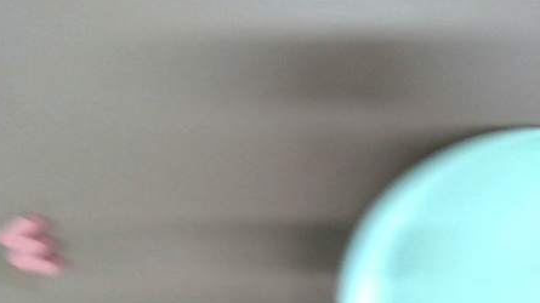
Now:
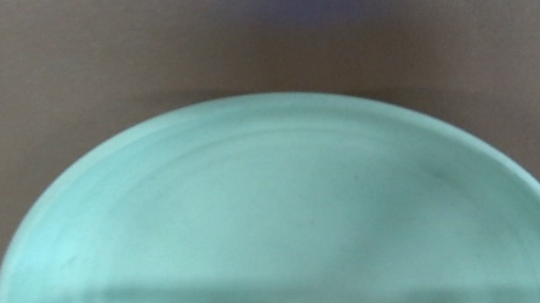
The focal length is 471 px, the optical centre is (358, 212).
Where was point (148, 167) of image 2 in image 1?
[452, 168]
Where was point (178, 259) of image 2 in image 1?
[443, 226]
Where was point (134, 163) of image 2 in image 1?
[450, 165]
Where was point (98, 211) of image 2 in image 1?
[416, 193]
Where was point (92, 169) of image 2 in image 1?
[436, 168]
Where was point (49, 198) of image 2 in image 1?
[408, 184]
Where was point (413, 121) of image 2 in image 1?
out of view
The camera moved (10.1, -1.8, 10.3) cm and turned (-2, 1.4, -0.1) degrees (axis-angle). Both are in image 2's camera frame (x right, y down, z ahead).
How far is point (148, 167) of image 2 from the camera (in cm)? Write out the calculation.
Same point in image 1: (452, 168)
Lens distortion: small
With the camera's turn undone = (452, 168) rotated by (2, -1.4, 0.1) degrees = (441, 152)
Shift in x = 441 - 148 = 293 px
Pixels from centre = 441 - 358 = 83 px
Depth = (focal length × move right - pixels from centre × move ahead) / shift = (471 × 10.1 - 83 × 10.3) / 293 = (4757.1 - 854.9) / 293 = 3902.2 / 293 = 13.3 cm
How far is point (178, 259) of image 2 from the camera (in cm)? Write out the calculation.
Same point in image 1: (443, 226)
Lens distortion: small
With the camera's turn undone = (443, 226) rotated by (2, -1.4, 0.1) degrees = (431, 210)
Shift in x = 431 - 178 = 253 px
Pixels from centre = 431 - 358 = 73 px
Depth = (focal length × move right - pixels from centre × move ahead) / shift = (471 × 10.1 - 73 × 10.3) / 253 = (4757.1 - 751.9) / 253 = 4005.2 / 253 = 15.8 cm
